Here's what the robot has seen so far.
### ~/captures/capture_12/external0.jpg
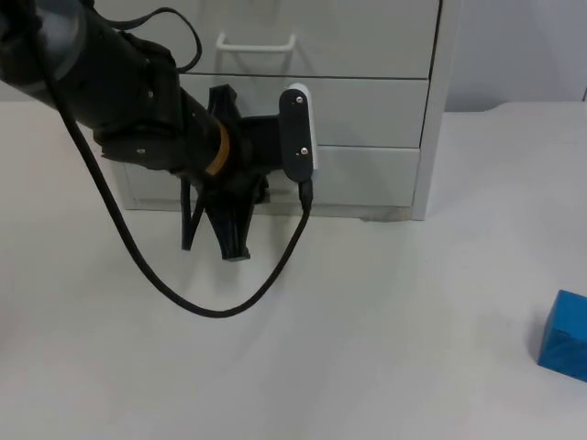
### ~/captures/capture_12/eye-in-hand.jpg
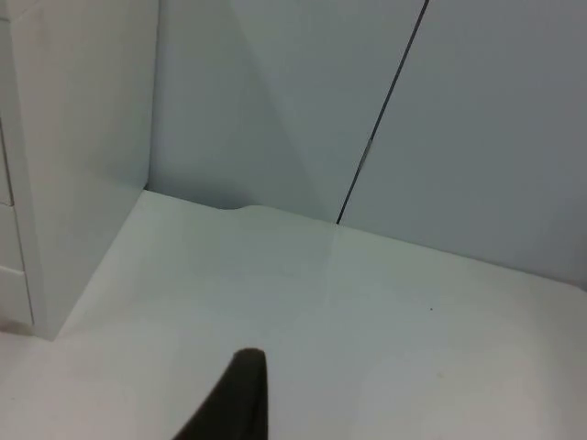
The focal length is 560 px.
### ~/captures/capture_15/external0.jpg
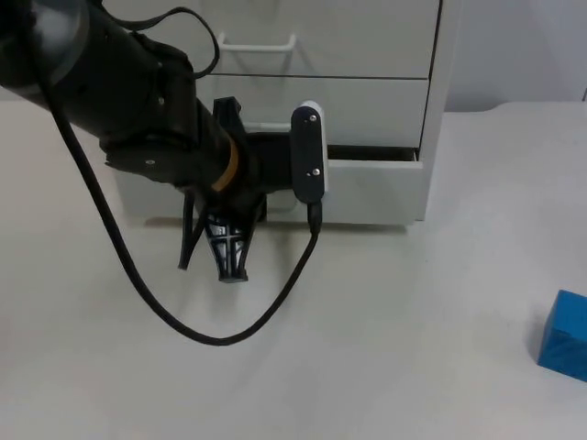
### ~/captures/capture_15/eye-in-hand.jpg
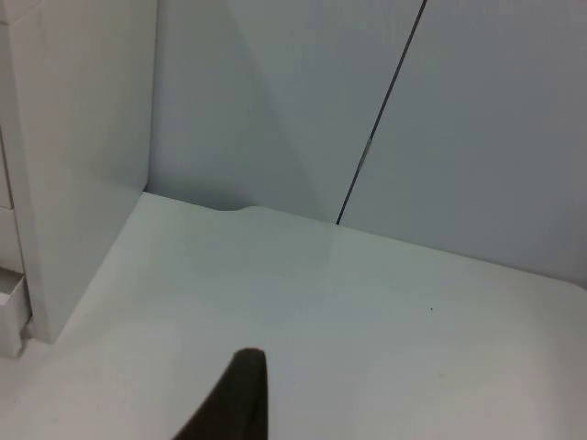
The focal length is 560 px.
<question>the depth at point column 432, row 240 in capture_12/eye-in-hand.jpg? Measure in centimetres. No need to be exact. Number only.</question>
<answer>76</answer>
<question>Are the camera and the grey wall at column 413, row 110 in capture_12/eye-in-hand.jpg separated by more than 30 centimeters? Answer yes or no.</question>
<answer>yes</answer>
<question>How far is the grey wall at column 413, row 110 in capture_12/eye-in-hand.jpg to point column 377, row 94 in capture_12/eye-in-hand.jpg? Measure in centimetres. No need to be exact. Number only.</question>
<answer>5</answer>
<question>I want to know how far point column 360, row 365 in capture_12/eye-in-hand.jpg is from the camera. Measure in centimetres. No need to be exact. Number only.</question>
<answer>60</answer>
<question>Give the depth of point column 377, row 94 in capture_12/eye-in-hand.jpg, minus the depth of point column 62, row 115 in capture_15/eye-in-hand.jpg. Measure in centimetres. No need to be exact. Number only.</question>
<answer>20</answer>
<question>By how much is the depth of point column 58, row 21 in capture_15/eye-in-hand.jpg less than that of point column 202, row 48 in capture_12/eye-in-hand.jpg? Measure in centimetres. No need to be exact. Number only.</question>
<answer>23</answer>
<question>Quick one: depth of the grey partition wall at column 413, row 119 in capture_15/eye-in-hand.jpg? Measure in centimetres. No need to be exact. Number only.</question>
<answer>64</answer>
